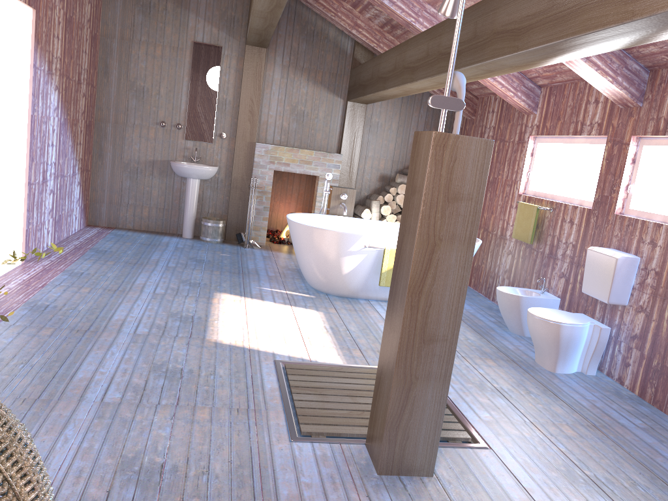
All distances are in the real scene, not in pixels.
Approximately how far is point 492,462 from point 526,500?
0.95 ft

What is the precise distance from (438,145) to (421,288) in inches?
22.8

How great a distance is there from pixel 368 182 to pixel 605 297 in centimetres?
420

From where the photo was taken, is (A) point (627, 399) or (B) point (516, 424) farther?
(A) point (627, 399)

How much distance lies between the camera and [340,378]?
3487 mm

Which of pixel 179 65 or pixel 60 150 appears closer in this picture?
pixel 60 150

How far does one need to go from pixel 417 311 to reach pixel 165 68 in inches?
231

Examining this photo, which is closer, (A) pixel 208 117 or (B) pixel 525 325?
(B) pixel 525 325

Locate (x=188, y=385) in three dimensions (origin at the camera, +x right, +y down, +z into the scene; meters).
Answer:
(-0.78, 0.73, 3.13)

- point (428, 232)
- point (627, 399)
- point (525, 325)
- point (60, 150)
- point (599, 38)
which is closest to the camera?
point (428, 232)

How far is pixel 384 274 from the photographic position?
5.20 m

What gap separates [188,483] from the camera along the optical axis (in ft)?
7.43

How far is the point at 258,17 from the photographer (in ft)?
17.7

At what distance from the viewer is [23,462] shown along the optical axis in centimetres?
133

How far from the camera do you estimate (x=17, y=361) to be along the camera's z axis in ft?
10.3

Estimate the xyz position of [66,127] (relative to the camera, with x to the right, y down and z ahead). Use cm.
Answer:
(-277, -127, 599)

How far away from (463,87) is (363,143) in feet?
17.2

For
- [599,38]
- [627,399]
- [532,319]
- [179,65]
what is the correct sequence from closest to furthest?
[599,38], [627,399], [532,319], [179,65]

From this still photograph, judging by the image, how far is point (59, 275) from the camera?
487 cm

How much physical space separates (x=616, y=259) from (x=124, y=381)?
3271 mm

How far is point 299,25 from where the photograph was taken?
7.29 meters

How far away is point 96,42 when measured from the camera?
678cm

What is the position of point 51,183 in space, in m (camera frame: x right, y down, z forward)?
(-2.77, -0.66, 5.68)
